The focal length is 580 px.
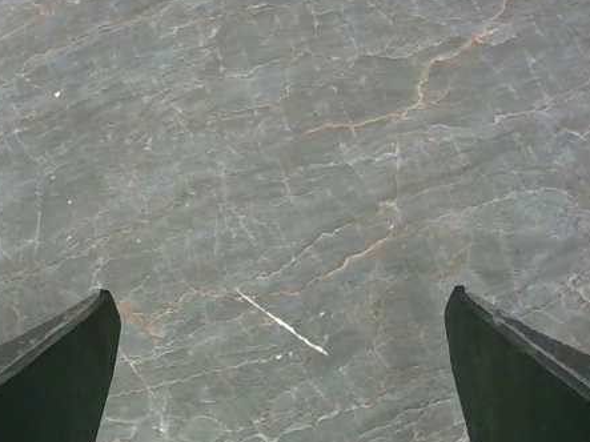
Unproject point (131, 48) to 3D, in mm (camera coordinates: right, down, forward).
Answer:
(-126, -133, 445)

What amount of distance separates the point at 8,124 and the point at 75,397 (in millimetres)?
376

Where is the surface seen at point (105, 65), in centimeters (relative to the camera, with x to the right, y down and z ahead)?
(-14.5, -11.8, 44.2)

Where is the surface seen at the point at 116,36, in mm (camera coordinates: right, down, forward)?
(-140, -144, 453)

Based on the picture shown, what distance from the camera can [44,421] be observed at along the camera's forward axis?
10.2 centimetres

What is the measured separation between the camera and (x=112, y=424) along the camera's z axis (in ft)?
1.07

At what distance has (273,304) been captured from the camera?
343 mm

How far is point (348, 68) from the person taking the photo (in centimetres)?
40.7

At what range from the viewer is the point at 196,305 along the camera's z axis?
1.150ft

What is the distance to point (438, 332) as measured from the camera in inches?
12.70

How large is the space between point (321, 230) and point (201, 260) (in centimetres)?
7.8

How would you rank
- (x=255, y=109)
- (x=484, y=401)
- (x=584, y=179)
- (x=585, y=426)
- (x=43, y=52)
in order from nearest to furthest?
1. (x=585, y=426)
2. (x=484, y=401)
3. (x=584, y=179)
4. (x=255, y=109)
5. (x=43, y=52)

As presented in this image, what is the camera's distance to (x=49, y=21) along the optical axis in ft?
1.54

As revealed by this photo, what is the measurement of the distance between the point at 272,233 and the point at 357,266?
0.190 feet

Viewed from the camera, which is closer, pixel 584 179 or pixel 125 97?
pixel 584 179

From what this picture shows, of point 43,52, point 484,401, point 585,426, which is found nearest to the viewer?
point 585,426

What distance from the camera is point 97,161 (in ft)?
1.33

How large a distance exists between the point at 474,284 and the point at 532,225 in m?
0.05

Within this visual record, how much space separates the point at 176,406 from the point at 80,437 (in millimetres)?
216

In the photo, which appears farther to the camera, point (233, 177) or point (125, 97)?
point (125, 97)

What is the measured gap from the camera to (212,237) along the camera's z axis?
1.207 feet

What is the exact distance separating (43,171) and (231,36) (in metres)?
0.17

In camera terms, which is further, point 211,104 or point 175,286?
point 211,104
